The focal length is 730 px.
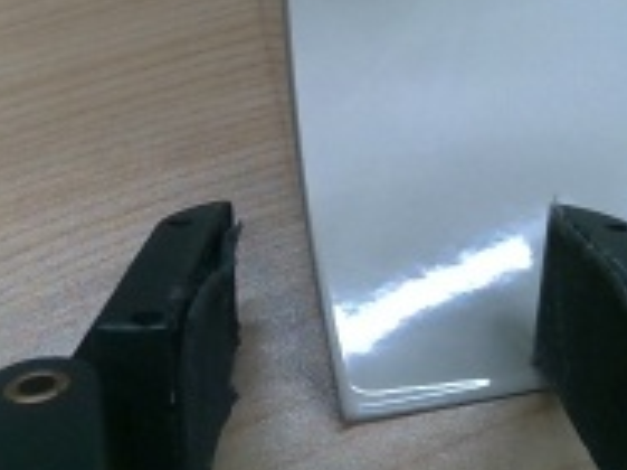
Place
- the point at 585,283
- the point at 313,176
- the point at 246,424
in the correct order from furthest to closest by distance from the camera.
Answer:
1. the point at 313,176
2. the point at 246,424
3. the point at 585,283

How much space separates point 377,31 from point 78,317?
0.078 metres

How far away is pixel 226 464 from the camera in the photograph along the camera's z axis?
0.101 m

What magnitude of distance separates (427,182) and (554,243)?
0.123 feet

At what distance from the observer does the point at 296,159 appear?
127 mm

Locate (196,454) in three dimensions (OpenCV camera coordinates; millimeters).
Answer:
(-12, 22, 73)

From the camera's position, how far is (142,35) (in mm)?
141

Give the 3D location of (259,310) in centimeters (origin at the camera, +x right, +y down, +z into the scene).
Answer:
(-0.8, 1.2, 11.2)

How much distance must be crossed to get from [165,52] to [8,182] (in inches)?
1.51

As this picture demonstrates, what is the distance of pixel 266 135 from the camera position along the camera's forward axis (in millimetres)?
129

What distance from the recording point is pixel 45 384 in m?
0.065

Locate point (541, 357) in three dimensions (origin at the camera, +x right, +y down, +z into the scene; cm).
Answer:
(3.4, 1.8, 10.7)

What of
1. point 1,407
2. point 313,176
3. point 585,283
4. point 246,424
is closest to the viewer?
point 1,407

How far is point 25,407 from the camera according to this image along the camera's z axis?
6.1 centimetres

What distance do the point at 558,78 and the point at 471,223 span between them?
3.8cm

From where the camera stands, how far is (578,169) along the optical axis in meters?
0.127

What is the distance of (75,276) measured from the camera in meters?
0.115

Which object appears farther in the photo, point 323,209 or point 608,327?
point 323,209

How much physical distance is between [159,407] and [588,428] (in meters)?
0.048

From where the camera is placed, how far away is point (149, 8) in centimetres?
14.4

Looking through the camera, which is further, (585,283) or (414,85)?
(414,85)

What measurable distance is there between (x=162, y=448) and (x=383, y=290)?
53 millimetres
